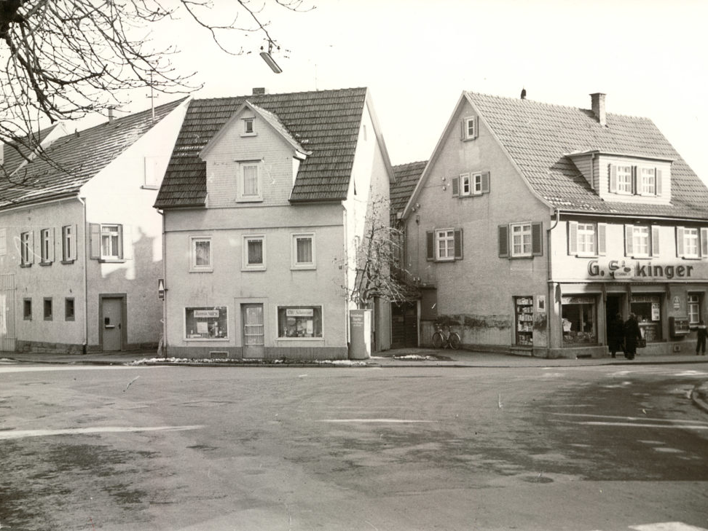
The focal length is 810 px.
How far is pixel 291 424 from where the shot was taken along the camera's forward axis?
1399 centimetres

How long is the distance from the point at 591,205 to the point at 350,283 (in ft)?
34.6

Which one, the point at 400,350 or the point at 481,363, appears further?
the point at 400,350

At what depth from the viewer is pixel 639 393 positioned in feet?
63.0

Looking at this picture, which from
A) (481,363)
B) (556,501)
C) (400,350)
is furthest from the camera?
(400,350)

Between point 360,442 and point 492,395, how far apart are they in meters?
6.91

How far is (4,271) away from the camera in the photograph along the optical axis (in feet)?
138

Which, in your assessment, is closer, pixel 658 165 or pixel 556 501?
pixel 556 501

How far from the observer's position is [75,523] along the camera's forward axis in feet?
26.3

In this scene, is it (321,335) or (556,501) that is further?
(321,335)

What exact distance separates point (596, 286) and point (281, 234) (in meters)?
13.0

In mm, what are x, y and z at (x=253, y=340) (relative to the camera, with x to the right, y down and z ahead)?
(-3995, 2970, 31967)

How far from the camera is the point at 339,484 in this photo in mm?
9267

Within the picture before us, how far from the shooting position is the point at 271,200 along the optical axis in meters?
31.9

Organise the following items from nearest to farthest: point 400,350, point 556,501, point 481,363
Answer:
point 556,501
point 481,363
point 400,350

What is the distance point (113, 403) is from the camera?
17475 millimetres

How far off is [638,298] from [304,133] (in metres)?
15.9

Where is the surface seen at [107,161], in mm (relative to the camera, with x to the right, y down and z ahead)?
(-11043, -4666, 36206)

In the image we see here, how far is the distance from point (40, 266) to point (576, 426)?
3138 cm

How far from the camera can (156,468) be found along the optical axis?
10472mm

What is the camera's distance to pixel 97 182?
35645 millimetres

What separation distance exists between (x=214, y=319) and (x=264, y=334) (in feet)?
7.27

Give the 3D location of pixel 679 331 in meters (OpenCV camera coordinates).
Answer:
(14.40, 2.93, 35.52)
